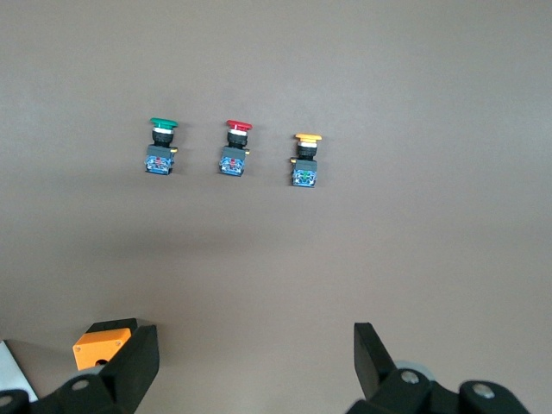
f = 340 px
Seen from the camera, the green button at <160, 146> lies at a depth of 47.6 centimetres.
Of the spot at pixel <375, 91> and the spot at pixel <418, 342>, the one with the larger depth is the spot at pixel <418, 342>.
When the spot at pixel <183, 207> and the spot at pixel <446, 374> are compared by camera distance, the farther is the spot at pixel <446, 374>.
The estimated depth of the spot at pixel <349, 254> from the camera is 55.2 centimetres.
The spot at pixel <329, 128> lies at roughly 50.9 centimetres from the camera.
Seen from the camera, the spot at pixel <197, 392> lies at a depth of 58.1 centimetres.
